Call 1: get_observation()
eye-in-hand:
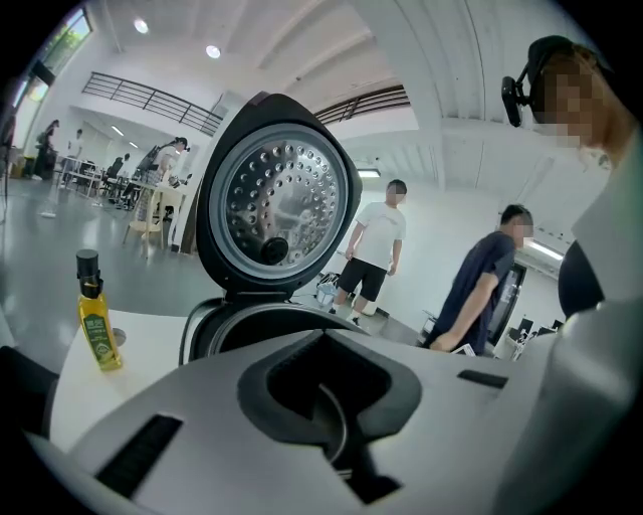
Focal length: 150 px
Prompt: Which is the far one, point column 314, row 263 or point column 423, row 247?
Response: point column 423, row 247

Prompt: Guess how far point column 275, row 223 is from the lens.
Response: approx. 0.21 meters

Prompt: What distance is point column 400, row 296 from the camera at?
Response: approx. 2.27 meters

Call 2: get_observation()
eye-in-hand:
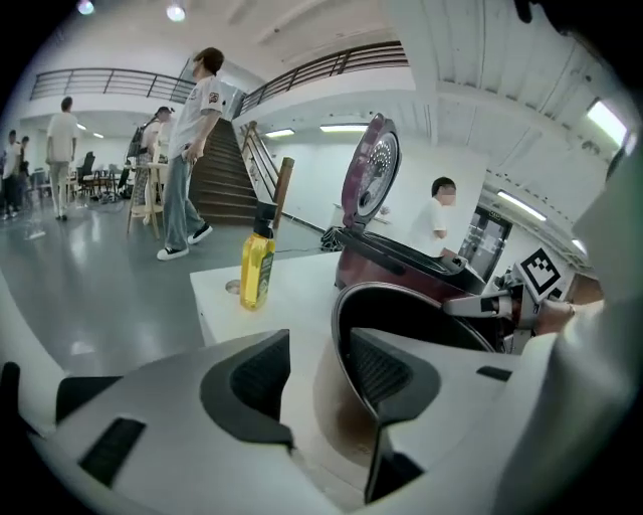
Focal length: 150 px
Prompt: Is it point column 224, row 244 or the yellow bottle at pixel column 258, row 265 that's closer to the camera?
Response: the yellow bottle at pixel column 258, row 265

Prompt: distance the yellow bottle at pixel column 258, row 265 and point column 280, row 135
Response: approx. 4.96 meters

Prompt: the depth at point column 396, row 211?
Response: approx. 2.53 meters

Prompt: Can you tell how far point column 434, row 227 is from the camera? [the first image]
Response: approx. 2.10 meters

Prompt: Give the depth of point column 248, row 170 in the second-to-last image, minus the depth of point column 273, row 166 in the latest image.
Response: -2.41 meters

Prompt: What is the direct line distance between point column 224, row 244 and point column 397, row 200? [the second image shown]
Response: approx. 2.82 meters

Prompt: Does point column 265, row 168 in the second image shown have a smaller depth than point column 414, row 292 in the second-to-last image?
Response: no

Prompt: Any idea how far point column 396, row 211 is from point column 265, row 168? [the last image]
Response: approx. 2.71 meters

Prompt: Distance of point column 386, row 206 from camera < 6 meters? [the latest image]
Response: yes

